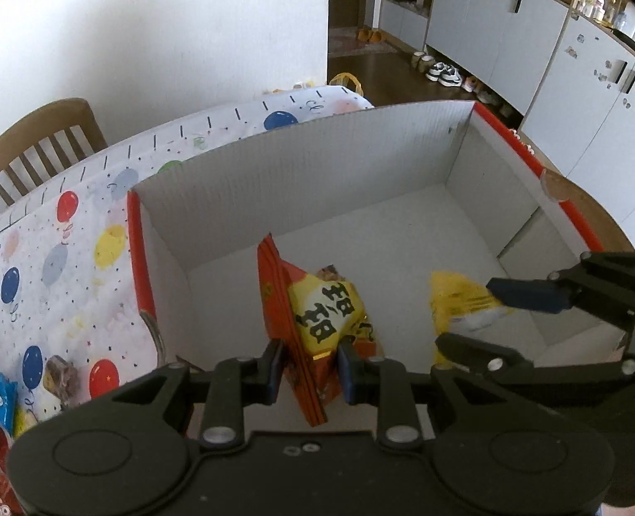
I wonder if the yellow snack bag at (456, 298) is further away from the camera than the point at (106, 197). No
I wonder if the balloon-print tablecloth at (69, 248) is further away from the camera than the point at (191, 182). Yes
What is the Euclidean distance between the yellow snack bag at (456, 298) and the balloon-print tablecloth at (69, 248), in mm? 369mm
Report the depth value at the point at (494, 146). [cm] 21.5cm
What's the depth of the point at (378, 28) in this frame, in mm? 2179mm
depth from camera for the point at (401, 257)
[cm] 26.0cm
